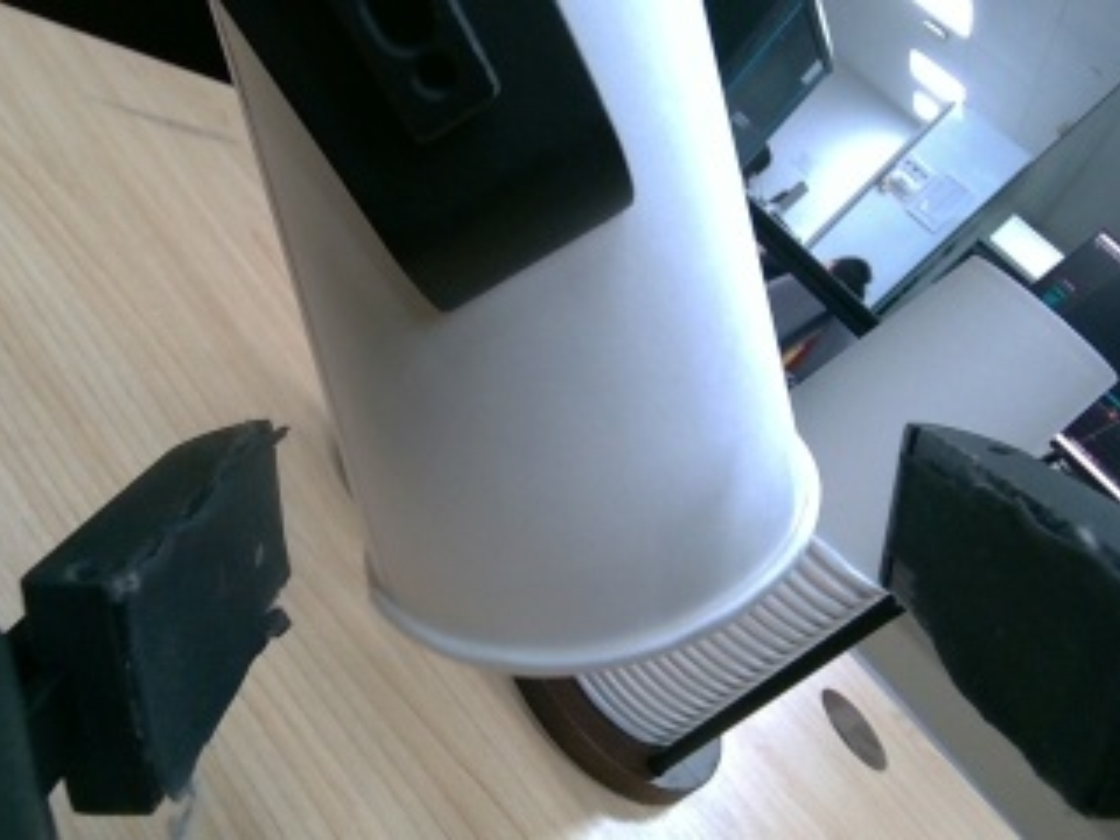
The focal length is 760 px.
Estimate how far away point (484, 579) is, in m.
0.091
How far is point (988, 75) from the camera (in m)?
4.051
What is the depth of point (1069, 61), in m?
3.830
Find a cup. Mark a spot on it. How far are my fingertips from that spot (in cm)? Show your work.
Where the fingertips would meet: at (582, 477), depth ≈ 11.2 cm
Cup: at (554, 351), depth ≈ 7.6 cm
Forward = object depth − fingertip depth = 7.6 − 11.2 = -3.6 cm
Right of the fingertips ≈ -0.6 cm
Down from the fingertips ≈ -1.5 cm
Total distance = √(forward² + right² + down²) = √((-3.6)² + (-0.6)² + (-1.5)²) = 3.9 cm
